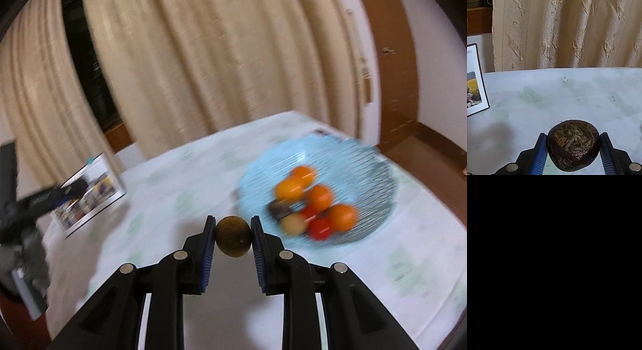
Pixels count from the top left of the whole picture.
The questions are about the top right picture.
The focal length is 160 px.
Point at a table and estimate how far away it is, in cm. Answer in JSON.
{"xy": [601, 91], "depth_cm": 44.9}
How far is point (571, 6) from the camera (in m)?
0.577
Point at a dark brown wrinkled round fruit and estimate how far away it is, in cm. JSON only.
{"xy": [573, 145], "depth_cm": 10.2}
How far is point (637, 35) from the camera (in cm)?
77.1
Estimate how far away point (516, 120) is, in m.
0.312
